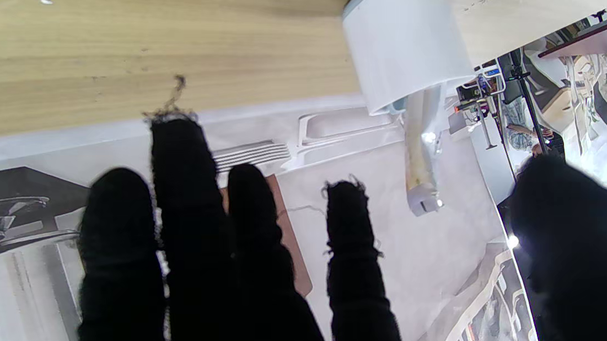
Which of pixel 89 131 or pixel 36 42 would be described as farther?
pixel 89 131

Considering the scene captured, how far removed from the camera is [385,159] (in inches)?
32.80

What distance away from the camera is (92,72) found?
280 mm

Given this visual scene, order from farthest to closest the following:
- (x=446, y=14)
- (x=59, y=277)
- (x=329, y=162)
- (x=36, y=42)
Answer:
1. (x=329, y=162)
2. (x=59, y=277)
3. (x=446, y=14)
4. (x=36, y=42)

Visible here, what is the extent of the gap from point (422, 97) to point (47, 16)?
0.937ft

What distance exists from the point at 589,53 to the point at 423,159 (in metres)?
2.17

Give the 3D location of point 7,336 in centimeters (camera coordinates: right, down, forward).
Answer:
(-37.0, 20.8, 36.0)

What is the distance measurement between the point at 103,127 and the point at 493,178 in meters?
4.78

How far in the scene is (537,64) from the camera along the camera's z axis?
138.7 cm

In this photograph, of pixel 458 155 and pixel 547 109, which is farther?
pixel 547 109

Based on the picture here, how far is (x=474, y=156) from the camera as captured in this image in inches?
46.48

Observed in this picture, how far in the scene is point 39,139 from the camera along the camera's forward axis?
1.298 feet

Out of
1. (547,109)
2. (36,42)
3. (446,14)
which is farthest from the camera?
(547,109)

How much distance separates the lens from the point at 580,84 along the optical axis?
5.400ft

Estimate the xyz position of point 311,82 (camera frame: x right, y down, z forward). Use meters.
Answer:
(0.015, -0.163, 0.561)

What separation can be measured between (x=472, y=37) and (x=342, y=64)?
0.30 metres

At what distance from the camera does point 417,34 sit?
262mm

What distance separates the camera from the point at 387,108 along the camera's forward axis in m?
0.30

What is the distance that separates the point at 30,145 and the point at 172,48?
0.28 m

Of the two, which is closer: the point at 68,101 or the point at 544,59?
the point at 68,101

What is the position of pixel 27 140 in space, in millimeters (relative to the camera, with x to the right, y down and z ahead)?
(-362, -39, 385)

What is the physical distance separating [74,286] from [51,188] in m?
0.14

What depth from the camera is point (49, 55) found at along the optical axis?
0.769 feet
